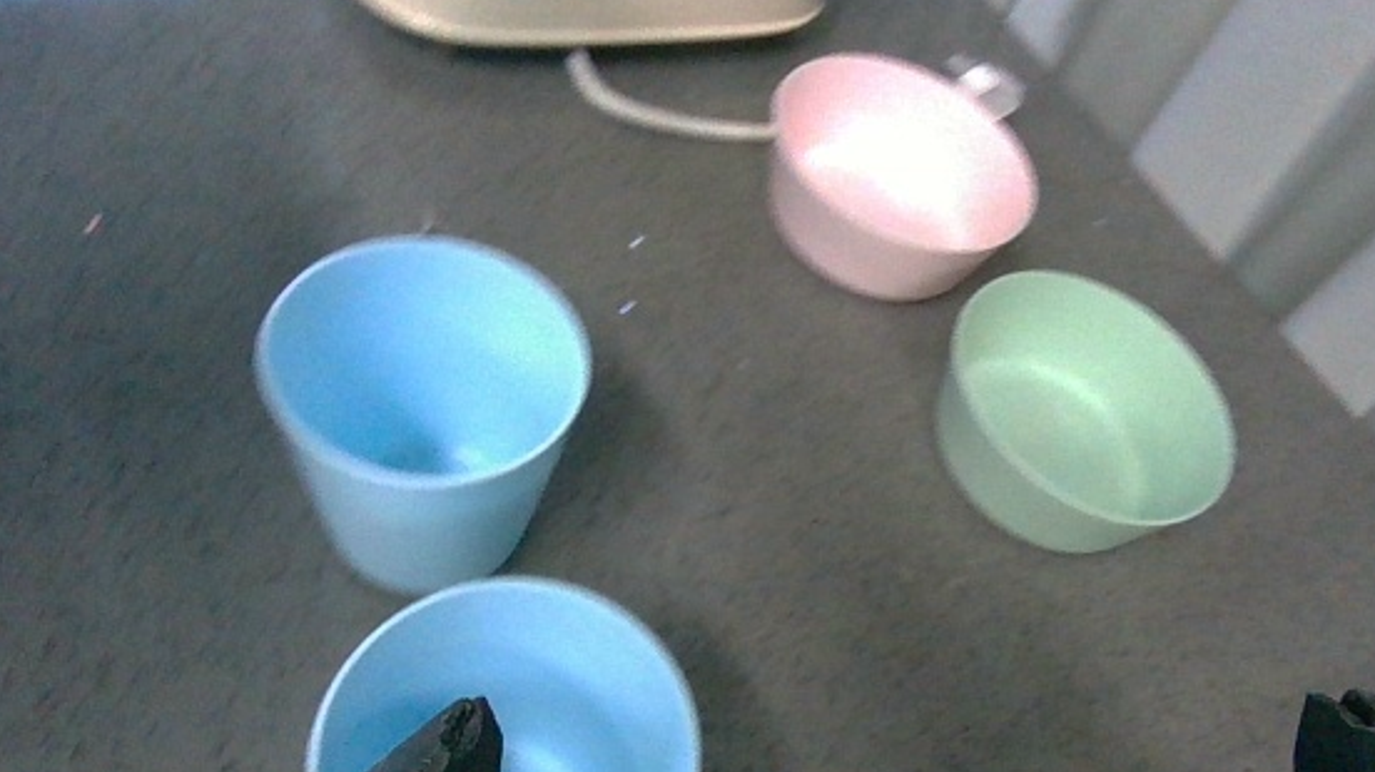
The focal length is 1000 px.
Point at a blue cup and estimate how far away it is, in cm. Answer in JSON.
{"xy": [422, 364], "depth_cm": 28.9}
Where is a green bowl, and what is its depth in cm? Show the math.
Position in the image: (1084, 422)
Edges: (942, 387), (1235, 448)
Span in the image = √((1235 − 942)² + (448 − 387)²) = 299 px
Physical span ≈ 11.9 cm
Distance = focal length × physical span ÷ span in the image = 1000 × 11.9 ÷ 299 = 39.8 cm
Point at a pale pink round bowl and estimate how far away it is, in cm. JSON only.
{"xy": [897, 185], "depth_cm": 46.9}
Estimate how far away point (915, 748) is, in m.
0.327
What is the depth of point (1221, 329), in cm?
50.6
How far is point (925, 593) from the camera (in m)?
0.360
